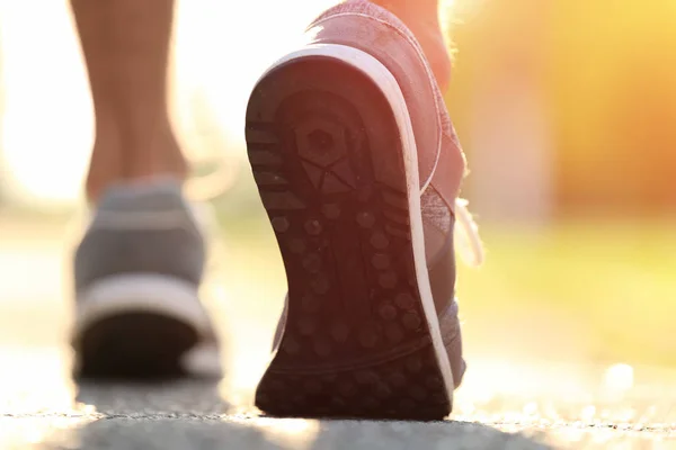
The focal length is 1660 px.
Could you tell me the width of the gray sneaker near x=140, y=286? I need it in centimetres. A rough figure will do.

9 centimeters

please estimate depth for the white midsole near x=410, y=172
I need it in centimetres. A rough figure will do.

88 centimeters

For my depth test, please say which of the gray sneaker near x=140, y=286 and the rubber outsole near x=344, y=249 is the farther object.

The gray sneaker

